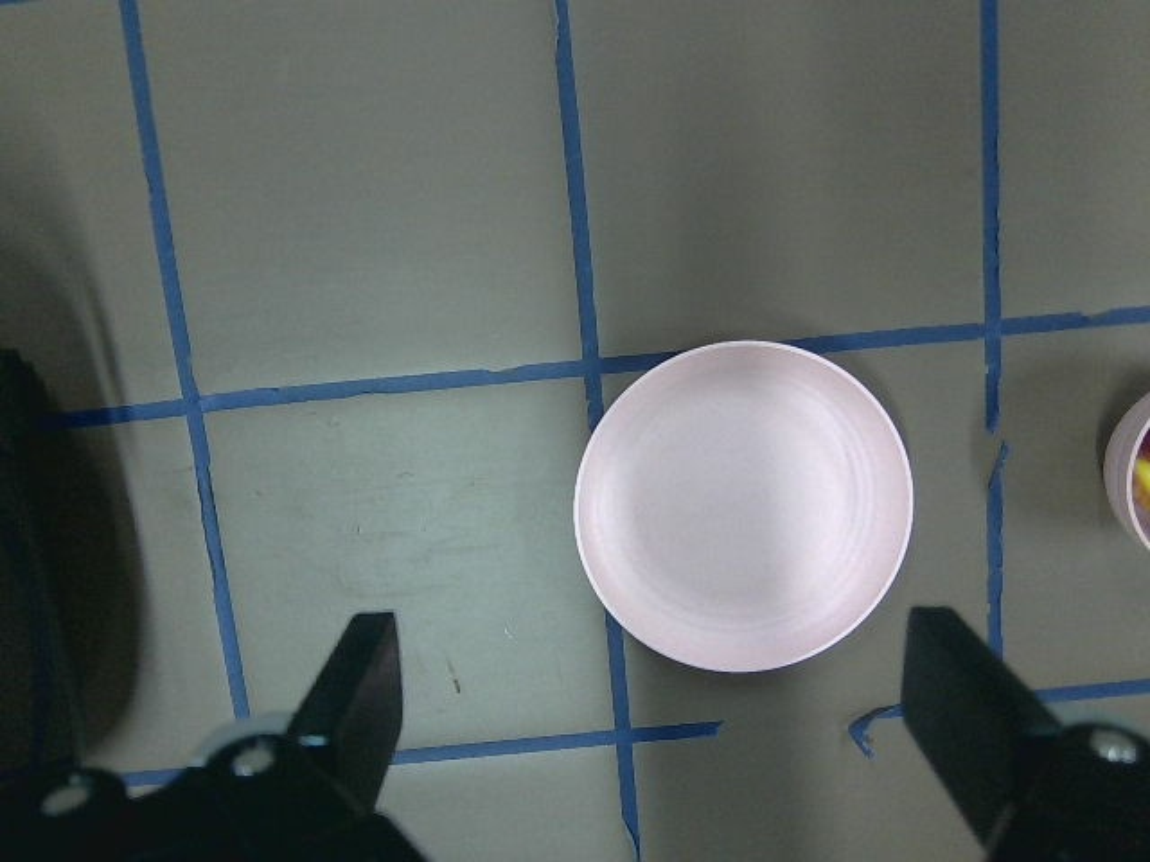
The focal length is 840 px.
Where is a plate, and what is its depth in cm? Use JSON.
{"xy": [744, 489], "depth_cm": 50.3}
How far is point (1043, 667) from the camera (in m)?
0.530
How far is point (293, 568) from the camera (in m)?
0.511
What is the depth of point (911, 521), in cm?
48.4
